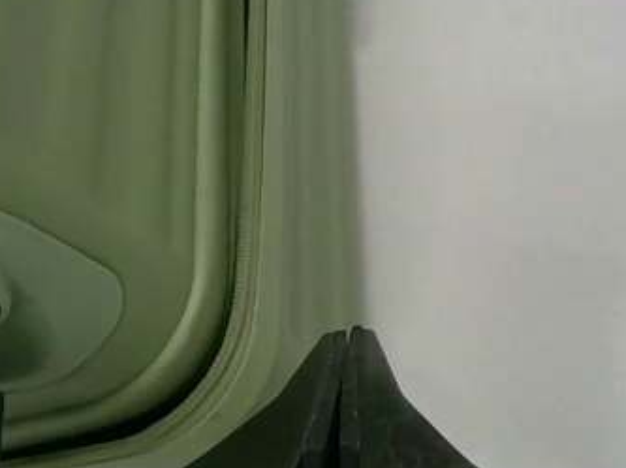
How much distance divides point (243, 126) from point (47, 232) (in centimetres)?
9.8

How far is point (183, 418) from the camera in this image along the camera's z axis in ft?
0.70

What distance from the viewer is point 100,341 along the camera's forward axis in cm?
19.2

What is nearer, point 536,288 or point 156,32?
point 156,32

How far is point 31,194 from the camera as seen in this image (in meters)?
0.17

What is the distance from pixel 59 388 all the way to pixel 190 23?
0.388 ft

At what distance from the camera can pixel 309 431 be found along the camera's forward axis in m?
0.09

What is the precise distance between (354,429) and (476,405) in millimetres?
226

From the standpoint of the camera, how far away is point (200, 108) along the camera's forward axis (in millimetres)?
236

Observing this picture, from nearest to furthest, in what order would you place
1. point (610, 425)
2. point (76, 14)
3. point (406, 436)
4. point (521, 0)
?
1. point (406, 436)
2. point (76, 14)
3. point (610, 425)
4. point (521, 0)

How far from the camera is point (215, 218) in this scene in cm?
22.4

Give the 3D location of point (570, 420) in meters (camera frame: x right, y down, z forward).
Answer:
(0.102, 0.074, 0.285)

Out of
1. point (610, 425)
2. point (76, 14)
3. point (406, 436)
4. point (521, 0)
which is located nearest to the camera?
point (406, 436)

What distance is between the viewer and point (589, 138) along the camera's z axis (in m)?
0.33

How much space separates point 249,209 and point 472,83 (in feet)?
0.60

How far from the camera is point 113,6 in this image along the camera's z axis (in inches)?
8.23

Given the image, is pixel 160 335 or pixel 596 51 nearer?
pixel 160 335

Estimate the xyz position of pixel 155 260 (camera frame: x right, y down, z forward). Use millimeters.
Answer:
(-40, 7, 196)

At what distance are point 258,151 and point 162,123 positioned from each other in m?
0.04

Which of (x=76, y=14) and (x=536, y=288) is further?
(x=536, y=288)

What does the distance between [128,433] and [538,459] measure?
0.16 meters

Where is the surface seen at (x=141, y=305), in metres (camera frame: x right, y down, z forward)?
(-0.044, 0.019, 0.196)

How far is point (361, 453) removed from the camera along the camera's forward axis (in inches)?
3.34
